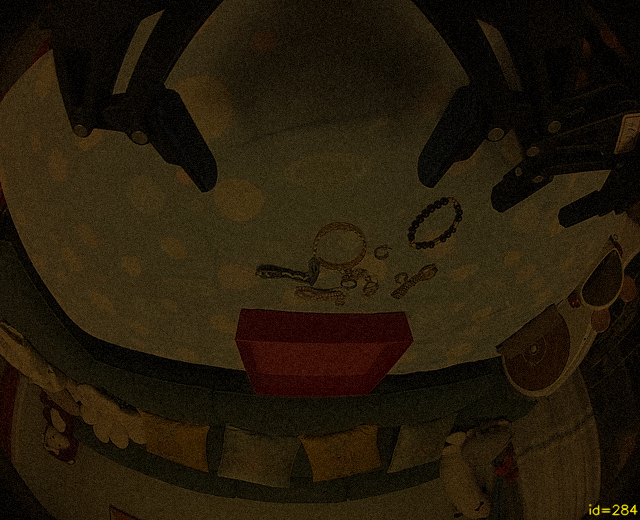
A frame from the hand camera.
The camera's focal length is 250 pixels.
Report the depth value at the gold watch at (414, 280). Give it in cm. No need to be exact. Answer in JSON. {"value_cm": 30}
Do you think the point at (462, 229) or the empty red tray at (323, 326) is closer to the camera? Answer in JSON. {"value": "point at (462, 229)"}
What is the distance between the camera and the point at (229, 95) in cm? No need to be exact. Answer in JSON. {"value_cm": 15}
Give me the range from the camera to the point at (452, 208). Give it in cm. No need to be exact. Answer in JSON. {"value_cm": 23}
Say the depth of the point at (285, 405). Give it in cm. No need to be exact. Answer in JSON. {"value_cm": 85}
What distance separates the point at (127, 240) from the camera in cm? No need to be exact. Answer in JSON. {"value_cm": 23}
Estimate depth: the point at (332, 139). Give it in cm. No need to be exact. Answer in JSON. {"value_cm": 18}
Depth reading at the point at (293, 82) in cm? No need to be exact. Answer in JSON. {"value_cm": 15}
